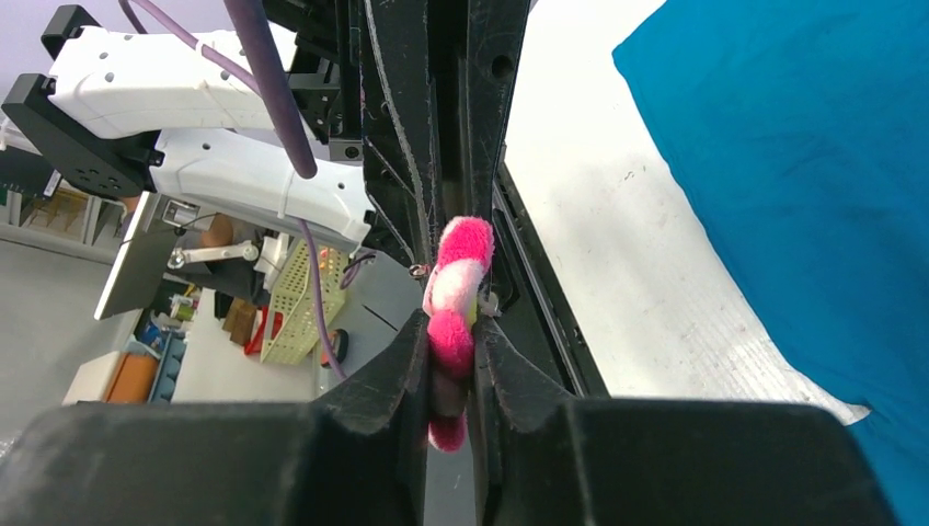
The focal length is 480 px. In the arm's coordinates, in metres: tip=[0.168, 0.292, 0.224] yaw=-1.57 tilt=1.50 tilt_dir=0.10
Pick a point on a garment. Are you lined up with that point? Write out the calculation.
Garment: at (779, 84)
Where the gripper would land if it went straight down: (787, 420)
Gap right in the picture ≈ 0.071 m
Gap up in the picture ≈ 0.203 m
Picture right, in the arm's axes = (cos(yaw), sin(yaw)) = (cos(-1.57), sin(-1.57)) = (0.001, -1.000)
Picture up, in the arm's axes = (-sin(yaw), cos(yaw)) = (1.000, 0.001)
Move = gap right × picture right + gap up × picture up = 0.071 × (0.001, -1.000) + 0.203 × (1.000, 0.001) = (0.203, -0.071) m
New position = tip + move = (0.168, 0.292) + (0.203, -0.071) = (0.371, 0.221) m
Distance to move = √(0.203² + (-0.071)²) = 0.215 m
Lined up (within 0.02 m)? 0.215 ≥ 0.02, so no
